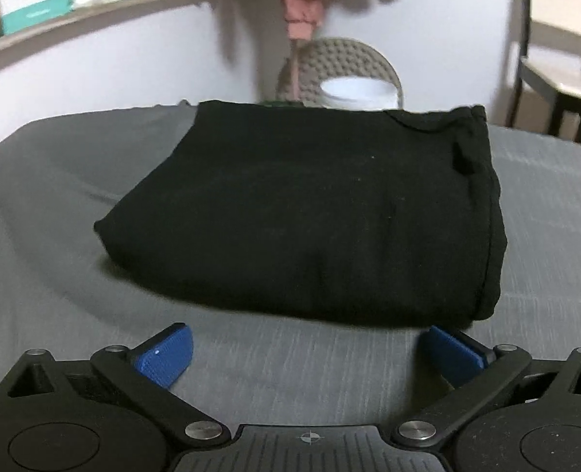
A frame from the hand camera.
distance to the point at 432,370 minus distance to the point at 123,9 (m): -0.48
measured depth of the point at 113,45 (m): 0.62
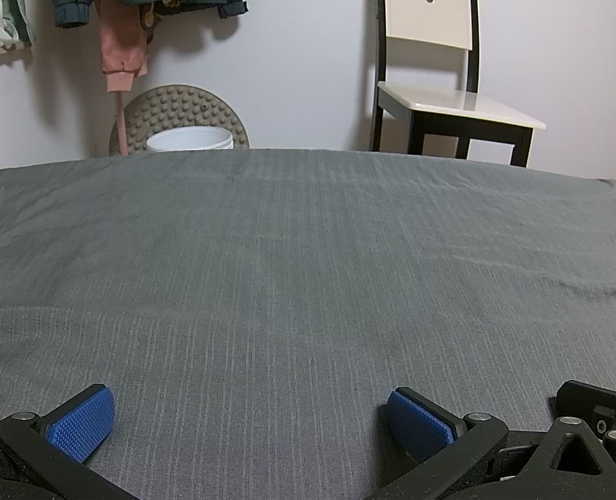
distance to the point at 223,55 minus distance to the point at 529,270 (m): 1.04
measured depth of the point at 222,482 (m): 0.11
